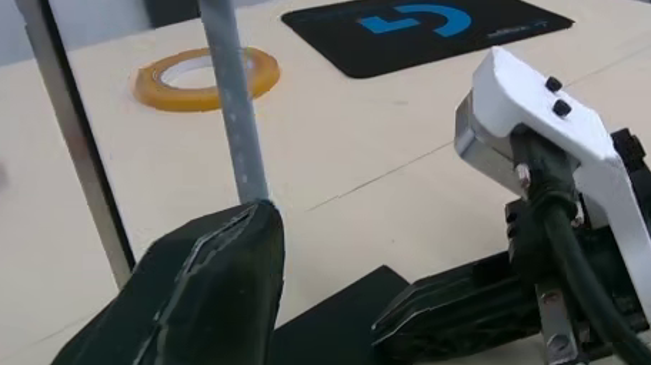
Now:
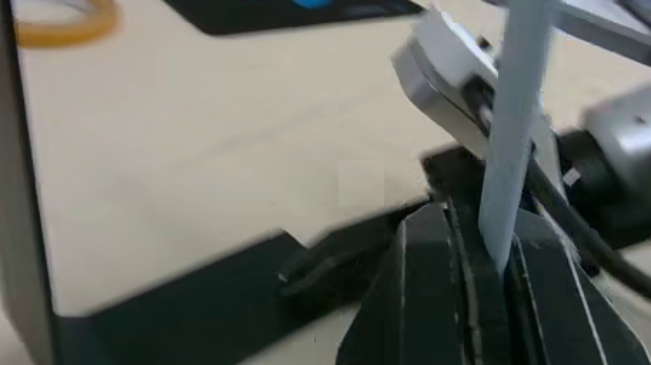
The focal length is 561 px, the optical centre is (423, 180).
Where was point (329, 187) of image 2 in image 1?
[445, 225]
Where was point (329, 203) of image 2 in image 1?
[443, 242]
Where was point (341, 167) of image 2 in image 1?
[461, 203]
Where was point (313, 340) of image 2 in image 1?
out of view
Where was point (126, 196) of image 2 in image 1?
hidden
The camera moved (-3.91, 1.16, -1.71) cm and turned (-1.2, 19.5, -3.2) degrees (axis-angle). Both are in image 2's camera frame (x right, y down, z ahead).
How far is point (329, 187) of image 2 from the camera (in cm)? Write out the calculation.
Match in image 1: (445, 225)
Lens distortion: small
Corrected for the turn = (445, 225) rotated by (1.2, -19.5, 3.2) degrees = (247, 211)
Disparity in x = 247 - 329 = -82 px
Pixels from centre = 247 - 423 = -176 px
Depth = (focal length * move right - pixels from centre * move ahead) / disparity = (561 * (-3.91) - (-176) * (-1.71)) / (-82) = (-2193.51 - 300.96) / (-82) = -2494.47 / (-82) = 30.4 cm
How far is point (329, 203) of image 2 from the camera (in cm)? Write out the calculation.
Match in image 1: (443, 242)
Lens distortion: small
Corrected for the turn = (443, 242) rotated by (1.2, -19.5, 3.2) degrees = (243, 228)
Disparity in x = 243 - 329 = -86 px
Pixels from centre = 243 - 423 = -180 px
Depth = (focal length * move right - pixels from centre * move ahead) / disparity = (561 * (-3.91) - (-180) * (-1.71)) / (-86) = (-2193.51 - 307.8) / (-86) = -2501.31 / (-86) = 29.1 cm
